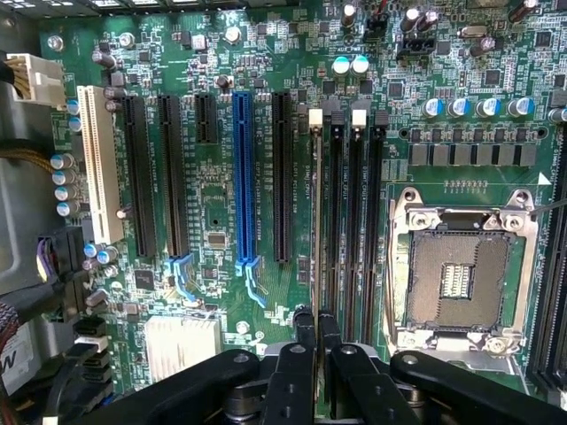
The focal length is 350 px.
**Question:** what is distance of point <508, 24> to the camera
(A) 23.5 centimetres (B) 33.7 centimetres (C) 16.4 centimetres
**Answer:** C

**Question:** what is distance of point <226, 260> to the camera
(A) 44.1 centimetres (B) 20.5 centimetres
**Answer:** B

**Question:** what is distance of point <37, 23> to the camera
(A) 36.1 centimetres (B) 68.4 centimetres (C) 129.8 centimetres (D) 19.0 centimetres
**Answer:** D

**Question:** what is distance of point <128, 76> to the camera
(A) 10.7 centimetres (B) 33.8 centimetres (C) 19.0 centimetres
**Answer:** C

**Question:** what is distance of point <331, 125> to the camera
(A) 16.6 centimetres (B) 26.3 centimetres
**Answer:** A

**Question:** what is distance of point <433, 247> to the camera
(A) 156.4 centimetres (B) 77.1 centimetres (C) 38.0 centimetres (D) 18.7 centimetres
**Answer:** D

